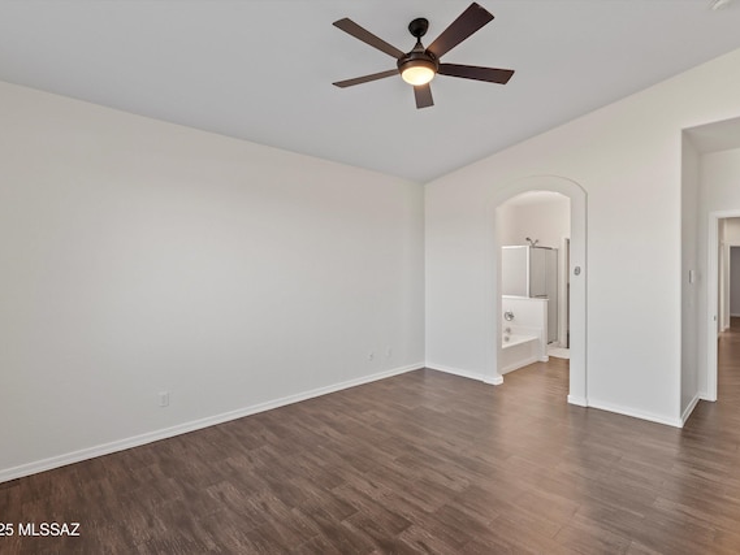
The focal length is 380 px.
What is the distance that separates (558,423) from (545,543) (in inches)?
74.1

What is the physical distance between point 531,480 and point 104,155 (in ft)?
14.2

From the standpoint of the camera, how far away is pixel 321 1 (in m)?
2.37

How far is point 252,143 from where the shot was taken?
4.21 metres

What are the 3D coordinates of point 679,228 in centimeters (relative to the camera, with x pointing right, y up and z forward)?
(300, 48, 360)

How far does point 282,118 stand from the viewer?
3749 millimetres

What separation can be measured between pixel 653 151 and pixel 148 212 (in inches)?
194

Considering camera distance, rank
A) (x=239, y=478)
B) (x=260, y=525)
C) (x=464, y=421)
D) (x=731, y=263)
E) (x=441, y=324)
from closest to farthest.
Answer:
1. (x=260, y=525)
2. (x=239, y=478)
3. (x=464, y=421)
4. (x=441, y=324)
5. (x=731, y=263)

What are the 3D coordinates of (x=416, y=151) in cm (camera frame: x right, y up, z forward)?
(60, 160, 481)

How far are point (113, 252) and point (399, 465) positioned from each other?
3.02 meters

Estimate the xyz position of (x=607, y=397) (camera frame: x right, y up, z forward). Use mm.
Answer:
(2602, -1305, 4079)

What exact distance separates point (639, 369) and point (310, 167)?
4298 millimetres

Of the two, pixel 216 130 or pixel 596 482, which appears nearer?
pixel 596 482

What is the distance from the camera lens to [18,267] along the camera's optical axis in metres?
3.01

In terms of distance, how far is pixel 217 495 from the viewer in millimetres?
2700

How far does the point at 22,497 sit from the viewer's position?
275 centimetres

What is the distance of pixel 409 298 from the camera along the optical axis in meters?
5.87

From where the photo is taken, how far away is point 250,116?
3657 mm

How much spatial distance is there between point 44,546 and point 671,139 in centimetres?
578

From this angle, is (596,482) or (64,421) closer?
(596,482)

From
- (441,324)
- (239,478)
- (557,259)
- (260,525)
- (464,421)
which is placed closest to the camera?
(260,525)

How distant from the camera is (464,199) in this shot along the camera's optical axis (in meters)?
5.46

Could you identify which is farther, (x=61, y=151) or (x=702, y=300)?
(x=702, y=300)
